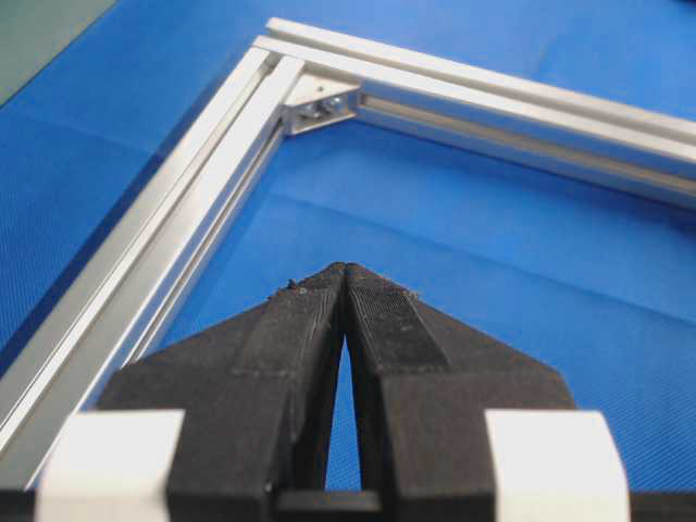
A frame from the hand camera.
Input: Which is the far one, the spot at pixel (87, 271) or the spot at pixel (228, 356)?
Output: Of the spot at pixel (87, 271) and the spot at pixel (228, 356), the camera is farther from the spot at pixel (87, 271).
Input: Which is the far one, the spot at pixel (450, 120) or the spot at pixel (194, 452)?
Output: Of the spot at pixel (450, 120) and the spot at pixel (194, 452), the camera is farther from the spot at pixel (450, 120).
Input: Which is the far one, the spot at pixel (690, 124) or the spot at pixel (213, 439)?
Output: Of the spot at pixel (690, 124) and the spot at pixel (213, 439), the camera is farther from the spot at pixel (690, 124).
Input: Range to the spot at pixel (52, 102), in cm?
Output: The z-distance from the camera to the spot at pixel (52, 102) is 34.6 cm.
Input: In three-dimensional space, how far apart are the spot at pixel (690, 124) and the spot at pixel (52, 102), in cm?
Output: The real-world distance between the spot at pixel (690, 124) and the spot at pixel (52, 102) is approximately 30.9 cm.
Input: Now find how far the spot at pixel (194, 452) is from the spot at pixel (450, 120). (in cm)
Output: The real-world distance between the spot at pixel (450, 120) and the spot at pixel (194, 452) is approximately 29.5 cm.
